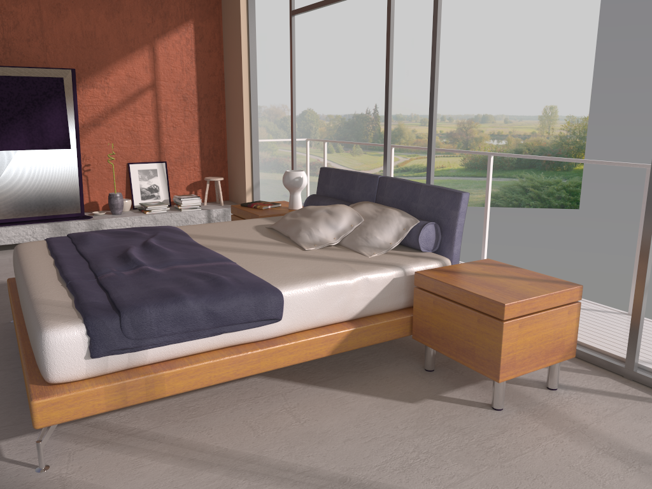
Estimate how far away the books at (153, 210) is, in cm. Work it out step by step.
Opposite edges: (140, 210), (169, 208)
Physical span ≈ 34.3 cm
Apparent span = √((169 − 140)² + (210 − 208)²) = 29 px
Focal length ≈ 560 px
Depth = focal length × physical span / apparent span = 560 × 34.3 / 29 = 662.3 cm
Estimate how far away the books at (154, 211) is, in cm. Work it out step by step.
Opposite edges: (142, 212), (167, 211)
Physical span ≈ 29.4 cm
Apparent span = √((167 − 142)² + (212 − 211)²) = 25 px
Depth = focal length × physical span / apparent span = 560 × 29.4 / 25 = 658.6 cm
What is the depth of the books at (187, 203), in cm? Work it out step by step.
Opposite edges: (173, 201), (201, 200)
Physical span ≈ 33.1 cm
Apparent span = √((201 − 173)² + (201 − 200)²) = 28 px
Depth = focal length × physical span / apparent span = 560 × 33.1 / 28 = 662.0 cm
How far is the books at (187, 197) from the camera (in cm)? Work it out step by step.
Opposite edges: (173, 197), (200, 197)
Physical span ≈ 32.4 cm
Apparent span = 200 − 173 = 27 px
Depth = focal length × physical span / apparent span = 560 × 32.4 / 27 = 672.0 cm
